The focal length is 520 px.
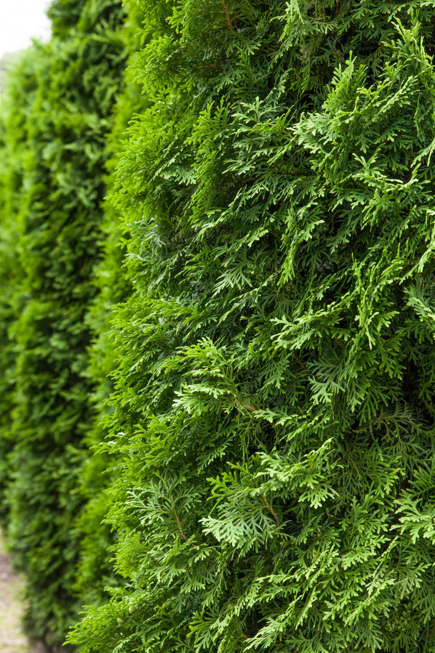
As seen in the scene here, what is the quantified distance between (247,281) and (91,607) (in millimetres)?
1683

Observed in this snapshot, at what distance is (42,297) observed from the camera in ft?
19.5

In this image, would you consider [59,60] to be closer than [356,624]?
No

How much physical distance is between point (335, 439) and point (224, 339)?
0.67 meters

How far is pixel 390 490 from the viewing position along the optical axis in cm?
206

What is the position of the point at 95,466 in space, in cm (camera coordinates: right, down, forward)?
(-104, 119, 443)

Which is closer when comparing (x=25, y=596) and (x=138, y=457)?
(x=138, y=457)

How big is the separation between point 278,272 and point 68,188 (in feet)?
13.3

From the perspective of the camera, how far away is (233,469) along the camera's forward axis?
2354 mm

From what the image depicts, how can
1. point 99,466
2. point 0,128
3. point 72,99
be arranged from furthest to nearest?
point 0,128, point 72,99, point 99,466

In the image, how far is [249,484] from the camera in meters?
2.17

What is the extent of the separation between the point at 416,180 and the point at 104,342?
119 inches

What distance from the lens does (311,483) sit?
2.00 m

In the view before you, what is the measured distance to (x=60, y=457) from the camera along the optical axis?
5.62 m

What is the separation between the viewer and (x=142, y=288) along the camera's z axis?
2.84m

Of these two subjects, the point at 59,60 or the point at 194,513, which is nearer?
the point at 194,513

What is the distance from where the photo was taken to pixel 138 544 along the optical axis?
7.77 ft

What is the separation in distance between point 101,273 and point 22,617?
4215mm

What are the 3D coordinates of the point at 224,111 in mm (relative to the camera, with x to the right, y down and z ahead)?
(30, -938, 2260)

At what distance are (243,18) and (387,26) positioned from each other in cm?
65

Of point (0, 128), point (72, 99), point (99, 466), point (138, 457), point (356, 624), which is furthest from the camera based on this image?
point (0, 128)

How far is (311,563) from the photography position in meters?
2.04

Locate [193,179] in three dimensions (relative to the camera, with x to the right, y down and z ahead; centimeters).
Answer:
(-11, -67, 238)
